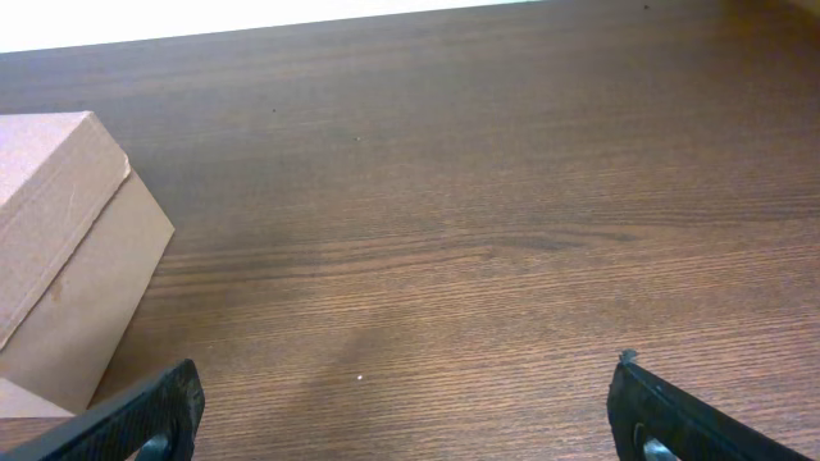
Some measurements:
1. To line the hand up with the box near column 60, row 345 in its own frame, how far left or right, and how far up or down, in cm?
Move the gripper 17.2 cm left and 6.6 cm down.
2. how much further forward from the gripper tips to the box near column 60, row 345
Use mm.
The box near column 60, row 345 is 89 mm ahead.
